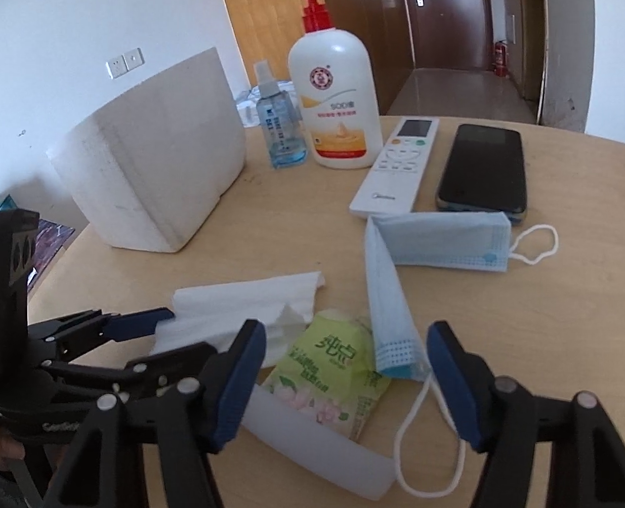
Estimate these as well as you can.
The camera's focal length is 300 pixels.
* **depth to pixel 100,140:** 0.190 meters
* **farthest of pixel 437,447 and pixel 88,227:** pixel 88,227
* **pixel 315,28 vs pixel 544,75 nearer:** pixel 315,28
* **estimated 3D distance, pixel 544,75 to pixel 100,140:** 2.327 meters
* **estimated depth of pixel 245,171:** 0.371 meters
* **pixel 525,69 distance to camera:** 1.783 meters
